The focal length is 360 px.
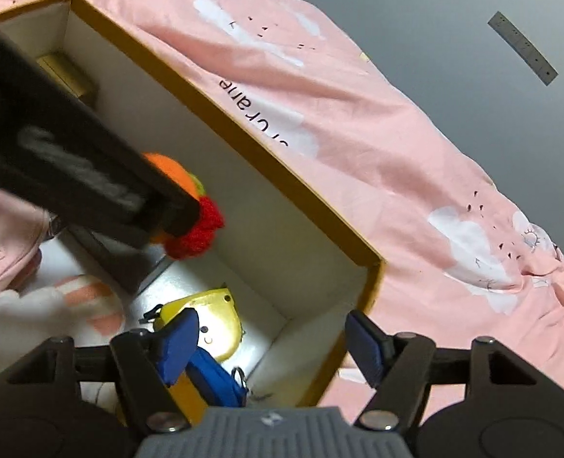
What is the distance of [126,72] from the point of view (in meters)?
0.217

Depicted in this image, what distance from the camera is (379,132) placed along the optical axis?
468 millimetres

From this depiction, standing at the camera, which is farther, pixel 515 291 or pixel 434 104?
pixel 434 104

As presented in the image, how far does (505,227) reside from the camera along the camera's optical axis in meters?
0.651

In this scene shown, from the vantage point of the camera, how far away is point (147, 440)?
50mm

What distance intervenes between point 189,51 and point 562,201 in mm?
1907

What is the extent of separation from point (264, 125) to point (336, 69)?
0.209m

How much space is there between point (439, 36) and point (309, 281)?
1733 mm

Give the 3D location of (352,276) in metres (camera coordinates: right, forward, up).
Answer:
(0.044, 0.221, -0.029)

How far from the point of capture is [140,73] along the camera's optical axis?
8.34 inches

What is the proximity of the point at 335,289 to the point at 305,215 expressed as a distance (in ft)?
0.182

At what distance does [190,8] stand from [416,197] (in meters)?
0.434

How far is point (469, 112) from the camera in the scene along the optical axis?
1.572 m

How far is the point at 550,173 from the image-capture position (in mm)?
1473

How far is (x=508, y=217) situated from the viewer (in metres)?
0.807

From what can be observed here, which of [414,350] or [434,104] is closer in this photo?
[414,350]

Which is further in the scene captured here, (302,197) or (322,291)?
(322,291)

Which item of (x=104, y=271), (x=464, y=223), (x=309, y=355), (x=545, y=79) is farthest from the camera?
(x=545, y=79)

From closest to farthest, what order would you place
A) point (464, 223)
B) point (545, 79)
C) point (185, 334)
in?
point (185, 334) → point (464, 223) → point (545, 79)

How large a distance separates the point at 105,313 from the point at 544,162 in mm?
1966

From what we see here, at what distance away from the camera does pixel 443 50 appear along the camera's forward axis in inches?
58.88

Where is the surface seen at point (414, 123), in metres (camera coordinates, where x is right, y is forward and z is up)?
(0.198, 0.502, 0.157)

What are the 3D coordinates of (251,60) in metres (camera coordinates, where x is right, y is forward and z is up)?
(-0.039, 0.441, 0.222)
